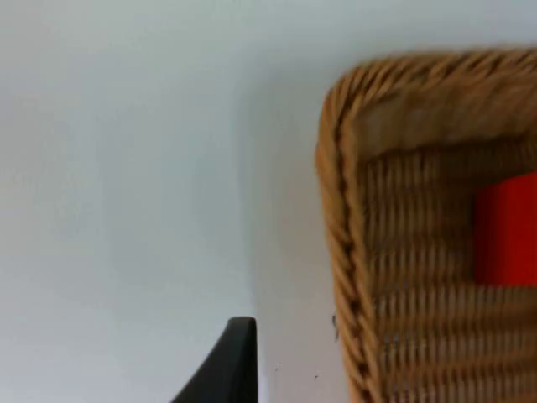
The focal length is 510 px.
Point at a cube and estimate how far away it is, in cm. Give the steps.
Pixel: (508, 226)
Opposite edges: (505, 180), (505, 285)
Size in the image = 285 - 180 = 105 px
True size ≈ 4.9 cm
Distance from the camera = focal length · true size / size in the image = 510 · 4.9 / 105 = 23.8 cm
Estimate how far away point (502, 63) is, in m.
0.221
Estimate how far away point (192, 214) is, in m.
0.258
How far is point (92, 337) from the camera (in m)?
0.247
